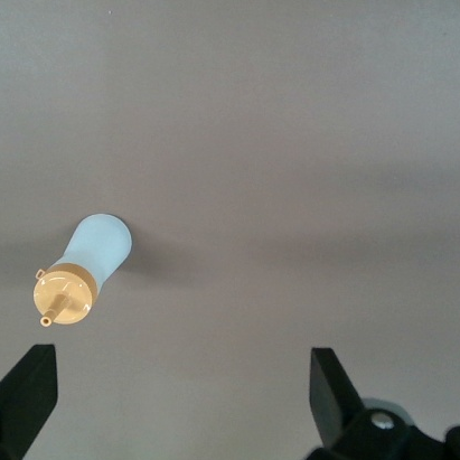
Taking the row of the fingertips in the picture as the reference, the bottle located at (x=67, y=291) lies above it.
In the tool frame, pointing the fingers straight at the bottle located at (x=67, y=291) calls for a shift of 118 millimeters left and 48 millimeters down.
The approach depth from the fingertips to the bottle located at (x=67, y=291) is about 217 millimeters.
